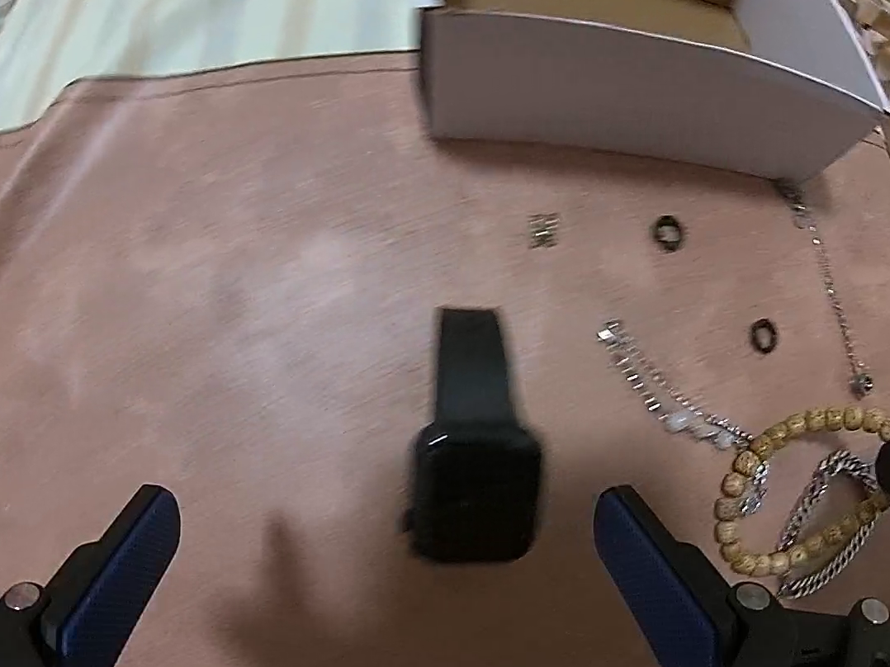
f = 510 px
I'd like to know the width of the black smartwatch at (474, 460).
~2.9 centimeters
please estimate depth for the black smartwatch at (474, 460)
~11.7 centimeters
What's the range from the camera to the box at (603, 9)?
~19.2 centimeters
